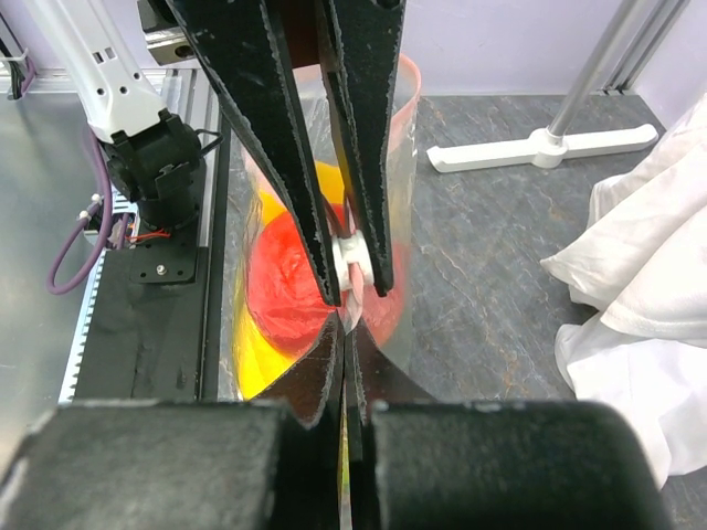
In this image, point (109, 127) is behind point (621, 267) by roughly 9.3 cm.
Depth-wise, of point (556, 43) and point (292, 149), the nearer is point (292, 149).
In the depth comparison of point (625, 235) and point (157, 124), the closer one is point (625, 235).
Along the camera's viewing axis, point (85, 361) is 42.7 cm out.
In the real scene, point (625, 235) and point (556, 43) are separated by 61.6 cm, point to point.
